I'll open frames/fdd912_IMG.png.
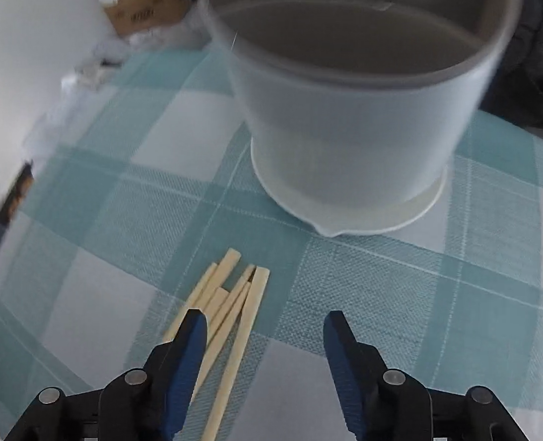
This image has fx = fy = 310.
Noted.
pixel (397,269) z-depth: 13.8 cm
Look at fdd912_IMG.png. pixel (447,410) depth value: 6.1 cm
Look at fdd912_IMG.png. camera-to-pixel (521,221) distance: 13.8 cm
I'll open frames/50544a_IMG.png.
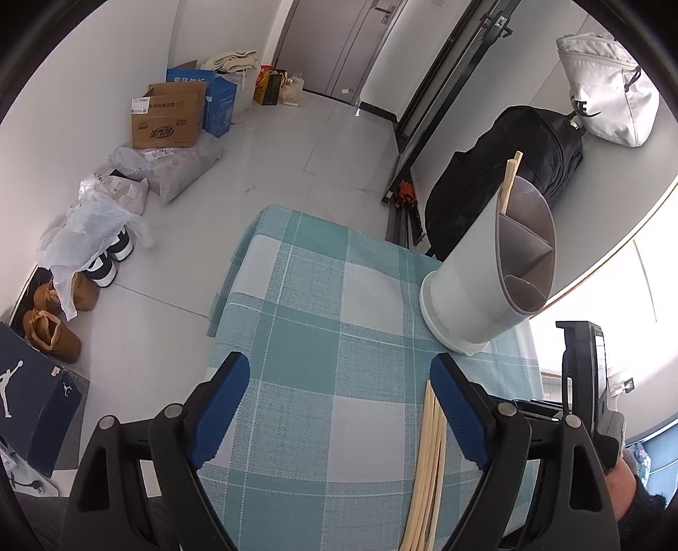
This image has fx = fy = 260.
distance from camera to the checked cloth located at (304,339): 21.7 cm
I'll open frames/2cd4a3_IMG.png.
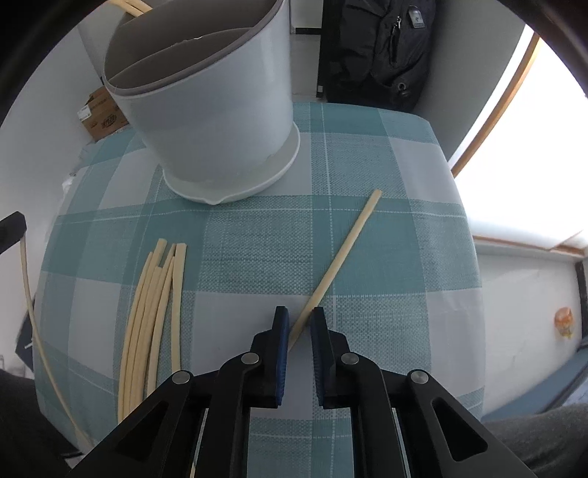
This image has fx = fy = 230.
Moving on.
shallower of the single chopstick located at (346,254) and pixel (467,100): the single chopstick located at (346,254)
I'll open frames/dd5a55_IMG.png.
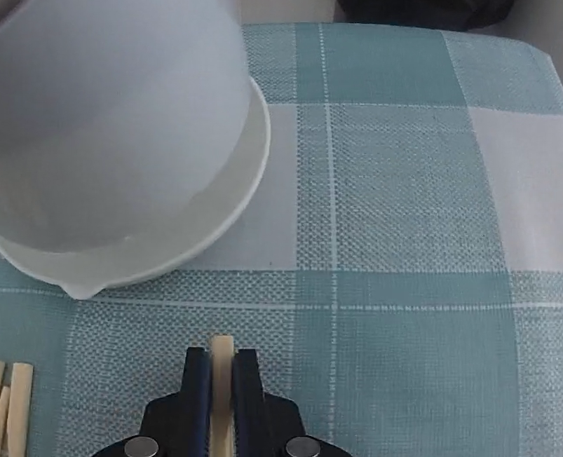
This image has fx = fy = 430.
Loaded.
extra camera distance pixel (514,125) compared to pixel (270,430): 6.8 cm
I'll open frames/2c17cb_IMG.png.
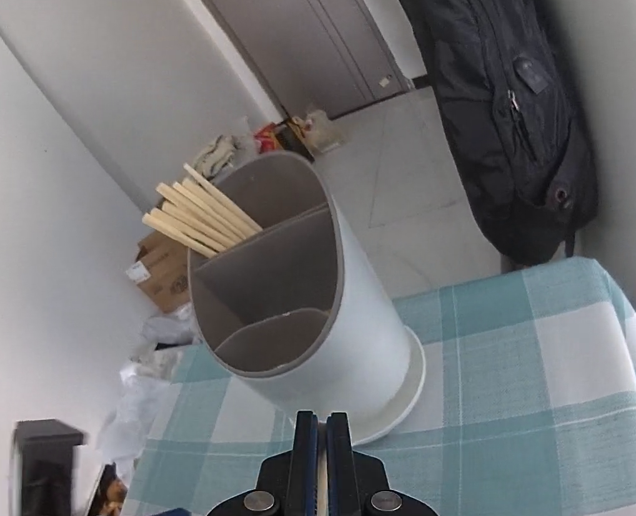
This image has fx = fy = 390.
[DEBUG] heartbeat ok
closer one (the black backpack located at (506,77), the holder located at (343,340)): the holder
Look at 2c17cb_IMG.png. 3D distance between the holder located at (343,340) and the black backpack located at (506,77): 29.1 cm
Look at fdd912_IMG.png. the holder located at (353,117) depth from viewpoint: 7.6 cm
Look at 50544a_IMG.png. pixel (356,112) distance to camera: 183.2 cm
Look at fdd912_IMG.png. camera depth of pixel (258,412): 11.8 cm
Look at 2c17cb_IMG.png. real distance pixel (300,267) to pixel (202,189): 8.4 cm
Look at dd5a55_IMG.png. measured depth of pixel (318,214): 13.6 cm
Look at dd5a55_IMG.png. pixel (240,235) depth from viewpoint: 13.4 cm
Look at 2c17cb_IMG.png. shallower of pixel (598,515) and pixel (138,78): pixel (598,515)
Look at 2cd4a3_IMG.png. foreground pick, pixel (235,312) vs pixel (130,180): pixel (235,312)
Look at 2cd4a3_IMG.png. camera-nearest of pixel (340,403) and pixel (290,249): pixel (340,403)
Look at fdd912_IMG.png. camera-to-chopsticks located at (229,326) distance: 13.6 cm
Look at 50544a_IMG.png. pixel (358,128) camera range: 159.4 cm
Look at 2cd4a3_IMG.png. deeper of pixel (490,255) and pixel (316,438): pixel (490,255)
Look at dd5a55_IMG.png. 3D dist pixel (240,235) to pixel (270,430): 6.5 cm
